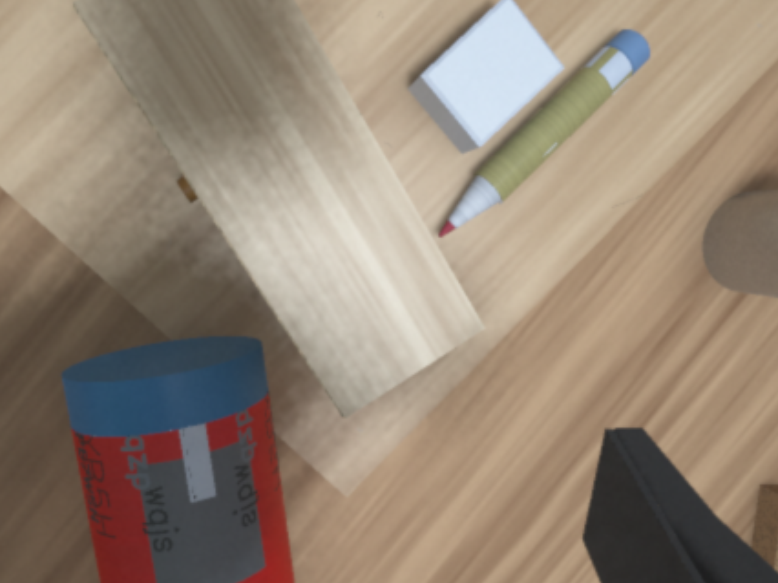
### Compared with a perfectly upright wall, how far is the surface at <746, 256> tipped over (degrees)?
0

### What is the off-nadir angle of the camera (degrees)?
12

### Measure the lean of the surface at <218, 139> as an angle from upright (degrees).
90

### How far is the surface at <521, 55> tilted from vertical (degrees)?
90

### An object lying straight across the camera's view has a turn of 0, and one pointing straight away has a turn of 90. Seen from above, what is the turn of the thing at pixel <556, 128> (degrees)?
44

